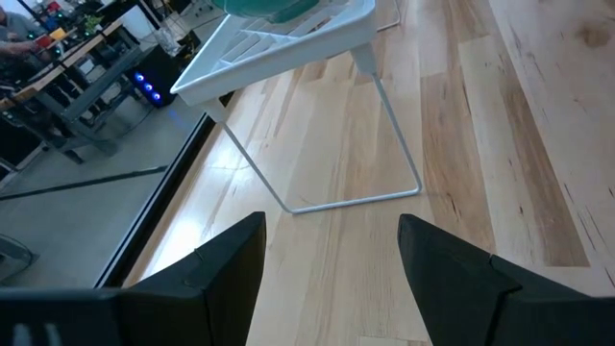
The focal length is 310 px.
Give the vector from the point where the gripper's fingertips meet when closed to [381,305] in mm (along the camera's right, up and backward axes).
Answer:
(39, -70, -103)

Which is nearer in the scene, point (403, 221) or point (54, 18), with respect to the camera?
point (403, 221)

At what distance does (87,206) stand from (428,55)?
258.3cm

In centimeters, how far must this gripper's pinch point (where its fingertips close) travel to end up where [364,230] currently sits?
15.5

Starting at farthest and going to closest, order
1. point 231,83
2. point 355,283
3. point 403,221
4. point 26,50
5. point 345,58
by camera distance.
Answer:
1. point 26,50
2. point 345,58
3. point 355,283
4. point 231,83
5. point 403,221

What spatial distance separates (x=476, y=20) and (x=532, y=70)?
0.430 ft

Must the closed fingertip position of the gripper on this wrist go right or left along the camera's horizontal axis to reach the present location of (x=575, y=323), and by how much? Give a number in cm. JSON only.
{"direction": "right", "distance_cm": 2.9}

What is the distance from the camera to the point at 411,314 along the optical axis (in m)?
0.20

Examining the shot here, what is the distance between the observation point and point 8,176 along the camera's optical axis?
10.657 ft

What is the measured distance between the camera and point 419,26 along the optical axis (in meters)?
0.43

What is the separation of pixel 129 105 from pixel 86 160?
0.69 meters

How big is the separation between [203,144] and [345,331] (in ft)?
1.21

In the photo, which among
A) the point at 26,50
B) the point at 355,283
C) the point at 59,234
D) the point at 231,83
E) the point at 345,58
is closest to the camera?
the point at 231,83

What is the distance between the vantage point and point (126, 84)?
10.202 feet

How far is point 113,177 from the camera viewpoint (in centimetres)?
239.5

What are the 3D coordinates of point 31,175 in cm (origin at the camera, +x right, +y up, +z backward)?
(-290.0, 0.7, -320.4)

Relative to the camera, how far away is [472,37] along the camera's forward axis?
363mm

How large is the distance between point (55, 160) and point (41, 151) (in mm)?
202

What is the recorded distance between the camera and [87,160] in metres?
2.88

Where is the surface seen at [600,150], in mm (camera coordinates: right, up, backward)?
(203, 18, -215)

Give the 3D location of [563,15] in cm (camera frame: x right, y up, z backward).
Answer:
(26.1, 16.5, -31.7)

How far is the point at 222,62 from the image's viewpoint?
0.739 ft

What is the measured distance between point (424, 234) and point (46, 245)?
108.70 inches

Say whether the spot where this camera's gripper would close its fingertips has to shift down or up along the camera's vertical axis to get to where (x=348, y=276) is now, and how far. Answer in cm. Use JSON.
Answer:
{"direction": "down", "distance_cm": 5.7}

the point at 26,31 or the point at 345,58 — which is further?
the point at 26,31

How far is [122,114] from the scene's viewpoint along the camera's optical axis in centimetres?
311.6

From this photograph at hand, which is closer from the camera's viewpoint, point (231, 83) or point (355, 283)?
point (231, 83)
